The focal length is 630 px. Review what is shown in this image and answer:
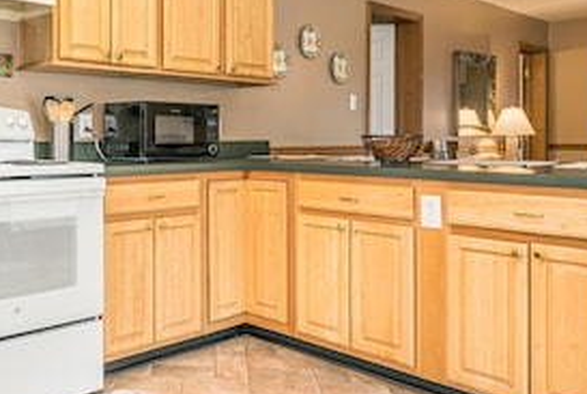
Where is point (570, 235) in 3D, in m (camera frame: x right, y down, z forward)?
(0.90, 0.11, 2.40)

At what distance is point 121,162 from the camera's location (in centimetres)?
301

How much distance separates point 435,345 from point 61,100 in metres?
2.01

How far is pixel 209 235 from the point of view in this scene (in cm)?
315

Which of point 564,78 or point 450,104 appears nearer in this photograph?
point 450,104

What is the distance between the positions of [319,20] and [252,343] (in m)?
2.52

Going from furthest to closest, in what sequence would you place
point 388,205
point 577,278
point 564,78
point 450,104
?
point 564,78
point 450,104
point 388,205
point 577,278

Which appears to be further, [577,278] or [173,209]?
[173,209]

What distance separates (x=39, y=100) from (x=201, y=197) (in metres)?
0.94

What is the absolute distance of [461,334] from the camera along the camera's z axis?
2698 mm

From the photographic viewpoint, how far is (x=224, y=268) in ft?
10.6

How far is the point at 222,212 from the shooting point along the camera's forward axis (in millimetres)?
3204

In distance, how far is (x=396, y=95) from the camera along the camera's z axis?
19.4 feet

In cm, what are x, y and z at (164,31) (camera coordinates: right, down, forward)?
(-68, -86, 312)

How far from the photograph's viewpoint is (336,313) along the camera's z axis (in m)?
3.05

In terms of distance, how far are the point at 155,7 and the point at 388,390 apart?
207cm

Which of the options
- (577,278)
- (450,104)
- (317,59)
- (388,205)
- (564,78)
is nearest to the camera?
(577,278)

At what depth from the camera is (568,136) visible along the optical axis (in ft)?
27.0

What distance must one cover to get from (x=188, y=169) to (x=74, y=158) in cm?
61

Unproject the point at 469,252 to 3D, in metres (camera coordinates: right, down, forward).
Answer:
(0.64, 0.20, 2.64)

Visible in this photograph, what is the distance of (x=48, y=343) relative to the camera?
7.71 ft

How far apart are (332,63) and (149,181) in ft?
7.92

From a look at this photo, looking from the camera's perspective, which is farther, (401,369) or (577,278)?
(401,369)
